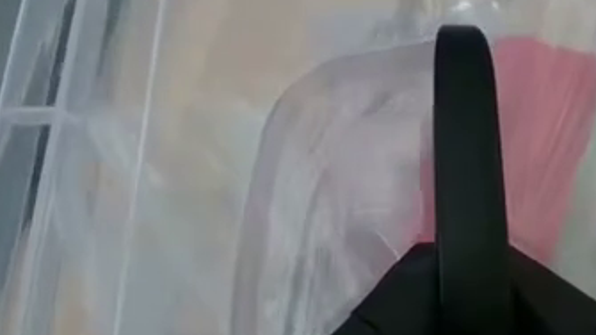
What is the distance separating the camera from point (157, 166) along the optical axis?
0.33 metres

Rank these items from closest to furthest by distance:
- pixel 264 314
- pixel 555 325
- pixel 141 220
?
pixel 555 325, pixel 264 314, pixel 141 220

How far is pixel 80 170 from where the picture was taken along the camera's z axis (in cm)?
33.5

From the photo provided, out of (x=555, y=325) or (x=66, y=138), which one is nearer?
(x=555, y=325)

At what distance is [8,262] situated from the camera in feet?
1.07

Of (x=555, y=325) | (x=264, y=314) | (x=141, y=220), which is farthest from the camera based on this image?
(x=141, y=220)

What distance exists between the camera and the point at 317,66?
1.070 feet

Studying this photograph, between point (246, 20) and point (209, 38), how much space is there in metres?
0.02

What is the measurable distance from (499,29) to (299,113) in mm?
120

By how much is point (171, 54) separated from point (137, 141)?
0.06 meters

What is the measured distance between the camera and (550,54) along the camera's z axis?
0.968ft

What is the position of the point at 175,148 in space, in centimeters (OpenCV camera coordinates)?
(-6.5, -1.0, 32.7)

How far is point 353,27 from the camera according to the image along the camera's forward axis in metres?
0.33

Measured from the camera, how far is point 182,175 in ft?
1.05

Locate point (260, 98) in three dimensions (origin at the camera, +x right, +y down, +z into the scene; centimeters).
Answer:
(-1.9, -3.8, 32.7)

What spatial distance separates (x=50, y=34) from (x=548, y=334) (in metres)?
0.36

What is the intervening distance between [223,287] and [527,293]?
232mm

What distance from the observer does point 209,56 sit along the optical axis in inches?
13.51

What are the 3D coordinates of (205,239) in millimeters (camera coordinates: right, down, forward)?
(-46, 37, 305)

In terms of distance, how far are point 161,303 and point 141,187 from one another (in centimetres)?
6.3

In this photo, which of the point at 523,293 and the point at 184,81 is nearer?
the point at 523,293

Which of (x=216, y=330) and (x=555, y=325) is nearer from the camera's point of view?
(x=555, y=325)

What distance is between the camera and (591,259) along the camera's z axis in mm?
259
